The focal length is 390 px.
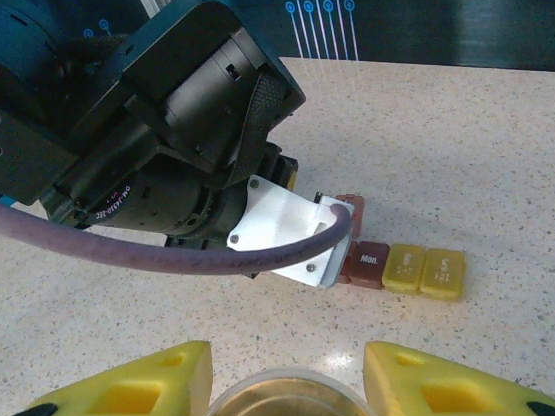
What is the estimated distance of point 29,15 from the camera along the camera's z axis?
175 mm

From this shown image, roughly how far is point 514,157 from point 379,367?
0.390m

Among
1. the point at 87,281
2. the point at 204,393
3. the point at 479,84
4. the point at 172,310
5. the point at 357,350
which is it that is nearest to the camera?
the point at 204,393

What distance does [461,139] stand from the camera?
1.411 feet

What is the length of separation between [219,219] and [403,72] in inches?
16.94

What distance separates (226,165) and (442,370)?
0.497 ft

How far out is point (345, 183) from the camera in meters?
0.437

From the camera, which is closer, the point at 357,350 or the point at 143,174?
the point at 143,174

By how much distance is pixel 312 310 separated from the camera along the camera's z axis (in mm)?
339

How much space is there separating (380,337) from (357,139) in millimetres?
260

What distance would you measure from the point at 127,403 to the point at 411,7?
0.574 meters

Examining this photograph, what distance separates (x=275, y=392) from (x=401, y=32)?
0.576 m

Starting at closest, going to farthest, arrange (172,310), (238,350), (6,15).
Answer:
(6,15)
(238,350)
(172,310)

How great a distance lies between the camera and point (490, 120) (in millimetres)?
438

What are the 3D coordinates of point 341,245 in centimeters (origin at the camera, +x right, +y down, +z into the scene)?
(4.2, 2.5, 25.8)

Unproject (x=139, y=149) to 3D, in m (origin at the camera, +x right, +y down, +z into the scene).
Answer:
(-0.064, -0.027, 0.181)

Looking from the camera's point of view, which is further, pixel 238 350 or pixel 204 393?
pixel 238 350

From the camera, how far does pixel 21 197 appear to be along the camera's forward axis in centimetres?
16.9

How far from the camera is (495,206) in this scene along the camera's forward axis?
1.168 ft

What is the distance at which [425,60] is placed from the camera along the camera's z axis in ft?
1.814

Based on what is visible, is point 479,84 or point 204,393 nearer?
point 204,393

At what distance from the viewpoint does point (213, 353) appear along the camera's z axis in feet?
1.112

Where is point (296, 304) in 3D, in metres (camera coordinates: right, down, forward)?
(0.017, 0.086, 0.348)
